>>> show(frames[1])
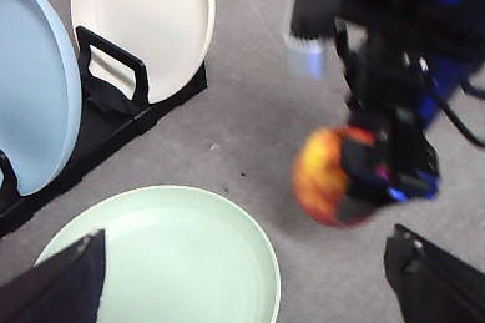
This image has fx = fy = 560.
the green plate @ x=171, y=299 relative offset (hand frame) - Left: 63 mm, down: 215 mm and forward: 274 mm.
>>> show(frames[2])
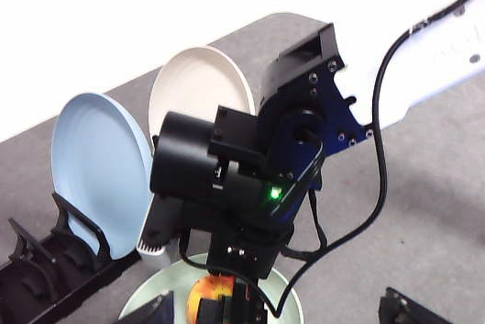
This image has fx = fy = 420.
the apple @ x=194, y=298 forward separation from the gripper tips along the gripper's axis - 272 mm.
